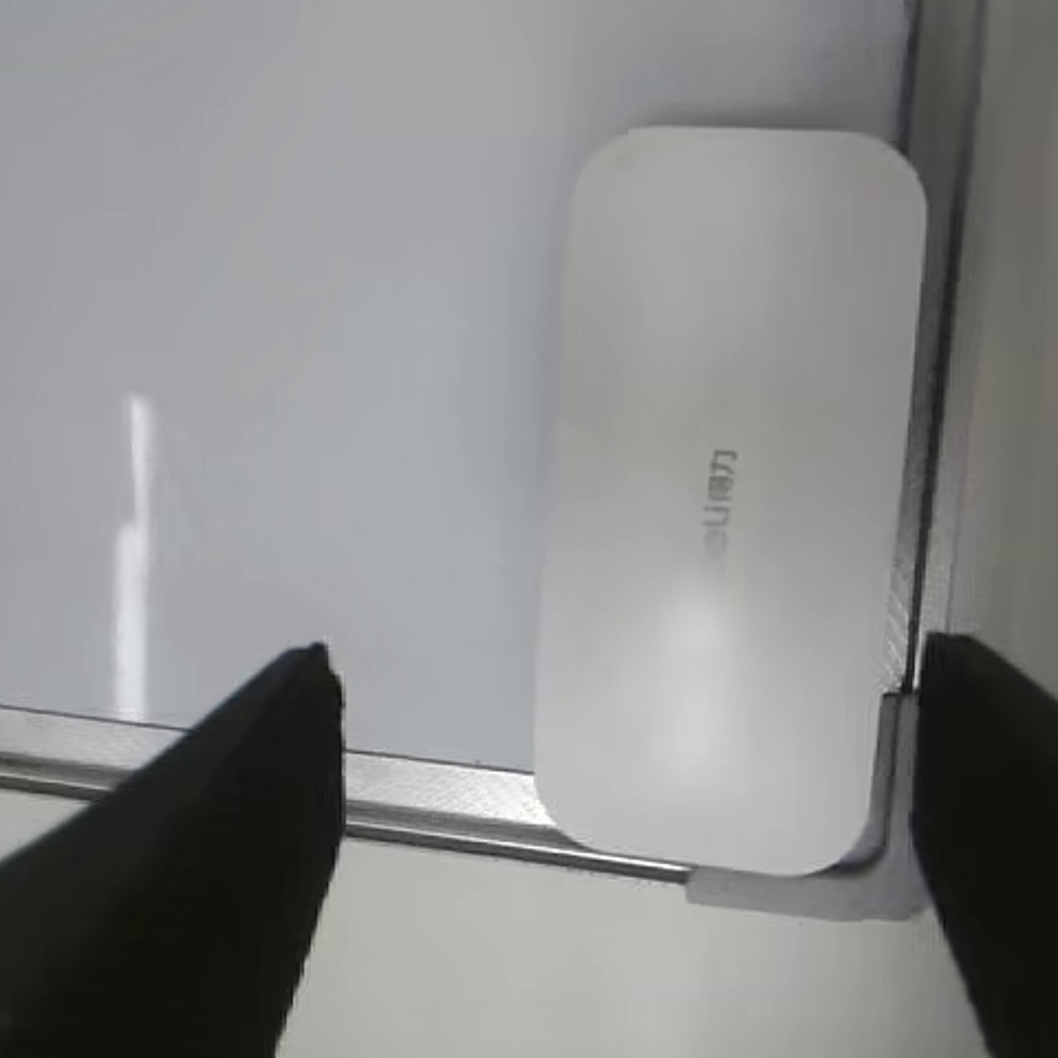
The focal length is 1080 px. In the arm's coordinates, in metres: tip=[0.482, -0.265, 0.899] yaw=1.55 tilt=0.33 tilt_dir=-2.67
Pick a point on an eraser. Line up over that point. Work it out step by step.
Eraser: at (724, 497)
Going straight down, the gripper lands at: (682, 567)
Error right in the image: about 0.008 m
Error up in the image: about 0.013 m
Image right, in the arm's axes = (cos(yaw), sin(yaw)) = (cos(1.55), sin(1.55)) = (0.021, 1.000)
Image up, in the arm's axes = (-sin(yaw), cos(yaw)) = (-1.000, 0.021)
Move = error right * image right + error up * image up = 0.008 * (0.021, 1.000) + 0.013 * (-1.000, 0.021) = (-0.013, 0.008) m
Goal = tip + move = (0.482, -0.265) + (-0.013, 0.008) = (0.469, -0.257) m
Distance to move = sqrt((-0.013)^2 + 0.008^2) = 0.015 m
Lined up to begin with (within 0.02 m)? 0.015 < 0.02, so yes
